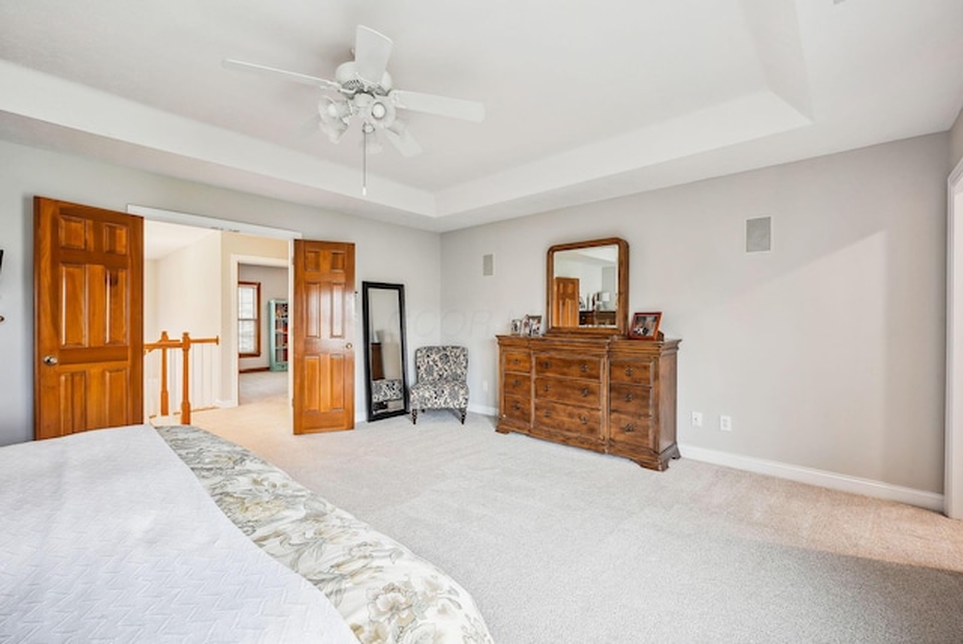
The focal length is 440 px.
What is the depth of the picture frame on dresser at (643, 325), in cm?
398.7
